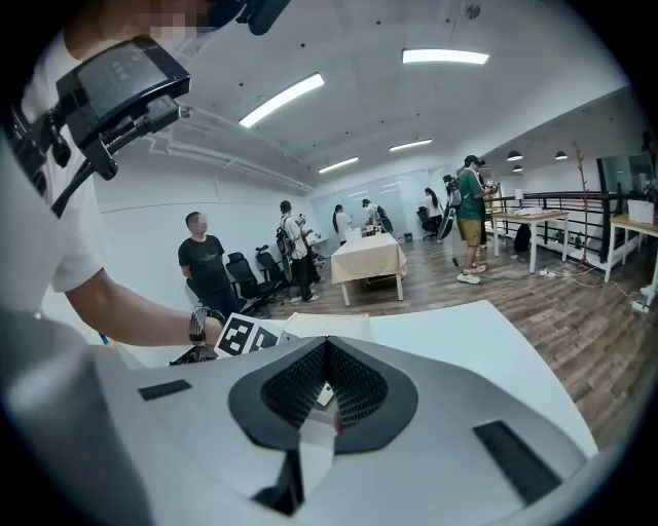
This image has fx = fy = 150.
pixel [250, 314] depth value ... 2.62 m.
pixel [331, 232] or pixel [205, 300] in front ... Pixel [205, 300].
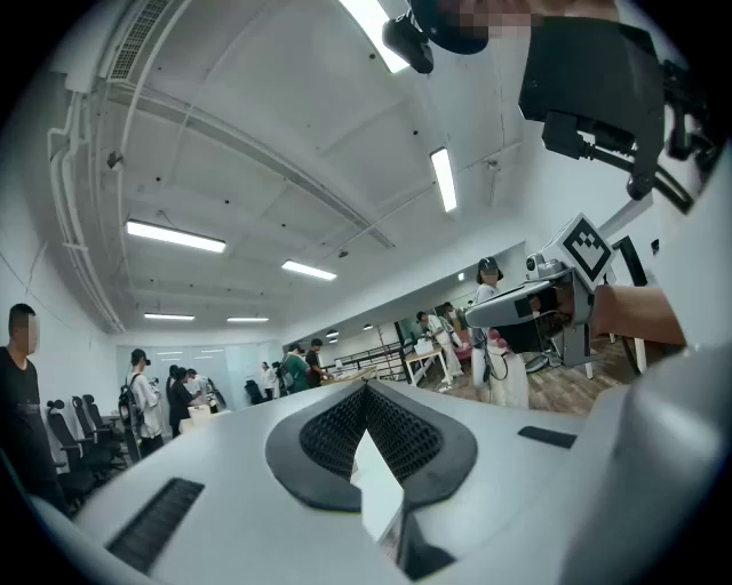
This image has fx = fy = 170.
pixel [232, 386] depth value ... 4.14 m.
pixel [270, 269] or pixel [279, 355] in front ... Pixel [270, 269].
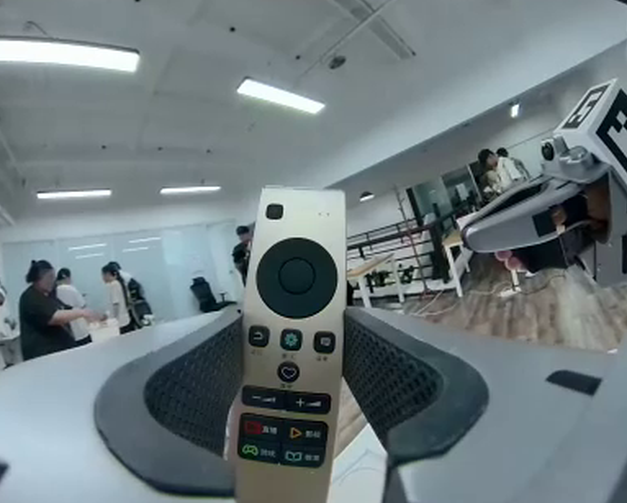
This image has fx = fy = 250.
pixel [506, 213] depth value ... 0.19 m.
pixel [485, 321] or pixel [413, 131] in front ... Pixel [485, 321].
